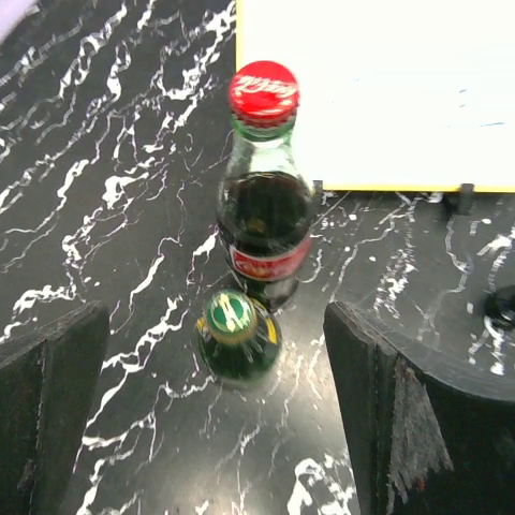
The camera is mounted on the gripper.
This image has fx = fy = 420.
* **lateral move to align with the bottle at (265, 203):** Right 2 cm
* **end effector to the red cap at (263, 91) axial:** 6 cm
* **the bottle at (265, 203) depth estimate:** 22 cm
